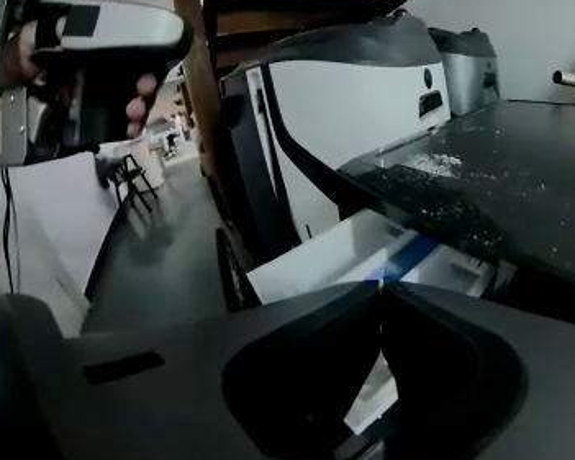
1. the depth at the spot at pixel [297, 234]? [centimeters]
76.3 cm
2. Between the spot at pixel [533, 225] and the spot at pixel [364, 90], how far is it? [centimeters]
41.7 cm
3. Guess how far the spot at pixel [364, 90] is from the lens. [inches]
16.4 in
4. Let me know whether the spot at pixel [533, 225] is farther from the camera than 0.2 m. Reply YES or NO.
NO
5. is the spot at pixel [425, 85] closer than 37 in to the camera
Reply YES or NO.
YES
